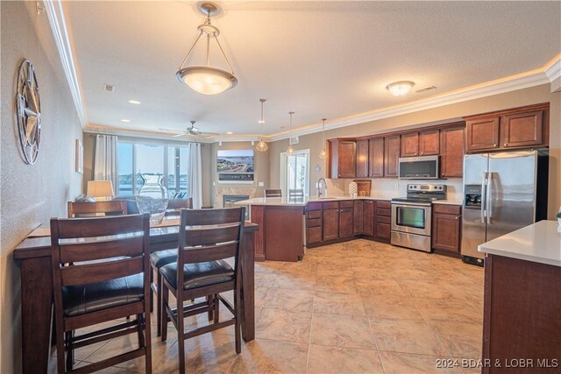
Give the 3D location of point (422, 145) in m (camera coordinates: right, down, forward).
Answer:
(2.68, -0.78, 5.06)

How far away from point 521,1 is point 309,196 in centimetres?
472

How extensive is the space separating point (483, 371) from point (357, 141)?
520 cm

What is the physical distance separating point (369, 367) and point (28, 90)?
9.19 feet

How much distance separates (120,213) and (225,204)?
576cm

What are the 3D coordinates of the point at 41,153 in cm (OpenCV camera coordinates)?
(-181, -25, 202)

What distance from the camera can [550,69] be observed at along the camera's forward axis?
3.11 metres

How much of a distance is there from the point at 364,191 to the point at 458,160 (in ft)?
7.03

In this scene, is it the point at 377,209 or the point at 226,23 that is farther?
the point at 377,209

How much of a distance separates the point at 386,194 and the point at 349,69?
3.51 m

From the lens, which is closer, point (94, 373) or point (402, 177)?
point (94, 373)

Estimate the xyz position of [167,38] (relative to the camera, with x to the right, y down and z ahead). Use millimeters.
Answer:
(-1088, -1440, 2582)

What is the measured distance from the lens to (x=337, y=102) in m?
4.64

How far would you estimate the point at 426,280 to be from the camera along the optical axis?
3383mm

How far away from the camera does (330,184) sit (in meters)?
6.48

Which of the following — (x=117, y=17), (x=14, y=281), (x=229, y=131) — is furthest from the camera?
(x=229, y=131)

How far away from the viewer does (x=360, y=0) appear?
6.63 ft

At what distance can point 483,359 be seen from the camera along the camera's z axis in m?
1.55

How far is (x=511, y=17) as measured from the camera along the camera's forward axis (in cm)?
221

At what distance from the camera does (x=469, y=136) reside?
407 centimetres

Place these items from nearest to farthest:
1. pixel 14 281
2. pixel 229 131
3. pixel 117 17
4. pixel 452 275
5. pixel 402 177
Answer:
pixel 14 281
pixel 117 17
pixel 452 275
pixel 402 177
pixel 229 131

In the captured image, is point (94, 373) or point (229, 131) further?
point (229, 131)

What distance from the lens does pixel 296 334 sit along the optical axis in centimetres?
220
